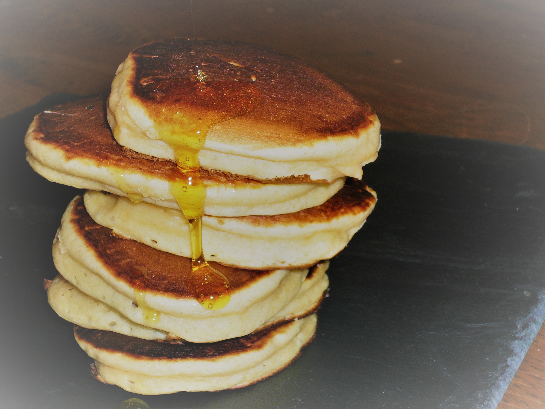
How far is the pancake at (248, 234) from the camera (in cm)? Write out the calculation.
Opposite edges: (90, 216), (376, 202)
Real span ≈ 11.8 cm
Span in the image = √((376 − 90)² + (216 − 202)²) = 286 px
Focal length ≈ 1240 px
Depth = focal length × real span / span in the image = 1240 × 11.8 / 286 = 51.2 cm
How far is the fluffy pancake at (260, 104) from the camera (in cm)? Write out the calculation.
Opposite edges: (112, 80), (380, 140)
Real span ≈ 11.0 cm
Span in the image = √((380 − 112)² + (140 − 80)²) = 275 px
Depth = focal length × real span / span in the image = 1240 × 11.0 / 275 = 49.6 cm
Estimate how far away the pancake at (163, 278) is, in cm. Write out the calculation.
Opposite edges: (55, 235), (315, 308)
Real span ≈ 11.3 cm
Span in the image = √((315 − 55)² + (308 − 235)²) = 270 px
Depth = focal length × real span / span in the image = 1240 × 11.3 / 270 = 51.9 cm
